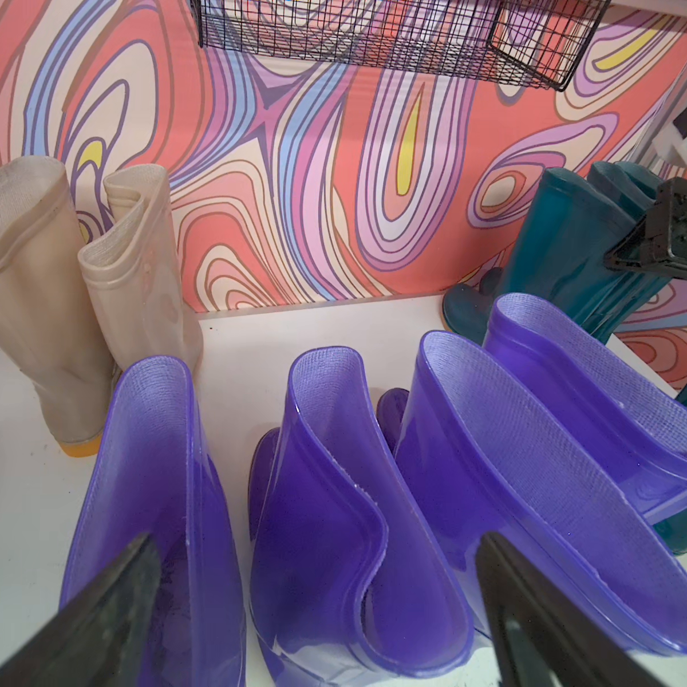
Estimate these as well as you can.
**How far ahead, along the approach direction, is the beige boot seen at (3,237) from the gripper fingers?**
Around 20.8 cm

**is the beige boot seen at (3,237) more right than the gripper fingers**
No

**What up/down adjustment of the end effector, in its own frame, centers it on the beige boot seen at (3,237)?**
2.6 cm up

